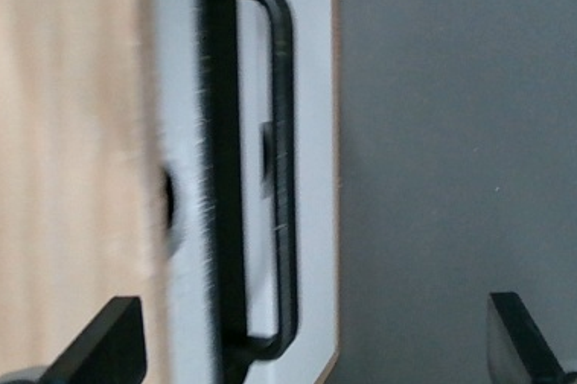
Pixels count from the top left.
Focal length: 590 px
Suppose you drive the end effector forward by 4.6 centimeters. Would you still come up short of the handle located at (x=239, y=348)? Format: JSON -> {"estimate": true}
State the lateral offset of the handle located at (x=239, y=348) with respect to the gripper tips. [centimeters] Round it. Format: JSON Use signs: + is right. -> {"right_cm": -4}
